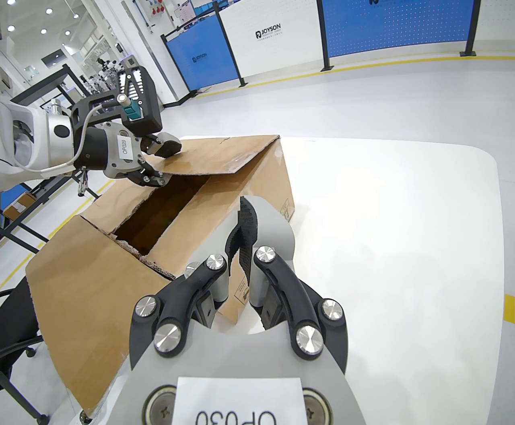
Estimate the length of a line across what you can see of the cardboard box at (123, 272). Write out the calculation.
True size ≈ 34.8 cm
Edge pixels: (48, 347), (264, 135)
Size in the image = √((264 - 48)² + (347 - 135)²) = 303 px
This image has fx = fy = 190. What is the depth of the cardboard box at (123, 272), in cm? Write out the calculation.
Depth = focal length · true size / size in the image = 190 · 34.8 / 303 = 21.8 cm
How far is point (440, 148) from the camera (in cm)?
34.8
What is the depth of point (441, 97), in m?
1.319
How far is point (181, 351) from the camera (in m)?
0.056
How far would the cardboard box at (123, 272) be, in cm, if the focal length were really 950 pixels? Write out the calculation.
Depth = focal length · true size / size in the image = 950 · 34.8 / 303 = 109.1 cm
